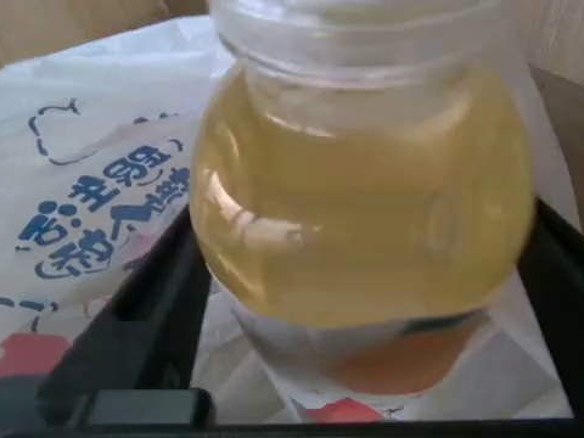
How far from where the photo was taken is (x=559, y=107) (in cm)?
24.8

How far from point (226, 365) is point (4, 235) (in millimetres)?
134

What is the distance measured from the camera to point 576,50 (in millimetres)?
242

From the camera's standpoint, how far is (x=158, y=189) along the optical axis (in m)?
0.238

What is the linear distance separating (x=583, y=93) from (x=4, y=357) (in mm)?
375

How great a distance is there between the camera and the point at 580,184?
210 millimetres

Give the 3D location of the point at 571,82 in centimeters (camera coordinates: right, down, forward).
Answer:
(19.3, -9.5, 25.8)

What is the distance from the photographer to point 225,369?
191 millimetres

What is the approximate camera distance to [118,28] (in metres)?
0.476

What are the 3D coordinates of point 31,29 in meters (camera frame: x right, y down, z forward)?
(-0.275, -0.201, 0.441)

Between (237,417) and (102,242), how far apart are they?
0.124 meters

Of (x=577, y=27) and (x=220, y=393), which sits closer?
(x=220, y=393)

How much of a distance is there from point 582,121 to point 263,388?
24.8cm

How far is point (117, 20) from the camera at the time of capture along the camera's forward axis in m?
0.469

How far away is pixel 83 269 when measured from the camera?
0.739ft

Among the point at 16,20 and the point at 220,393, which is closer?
the point at 220,393
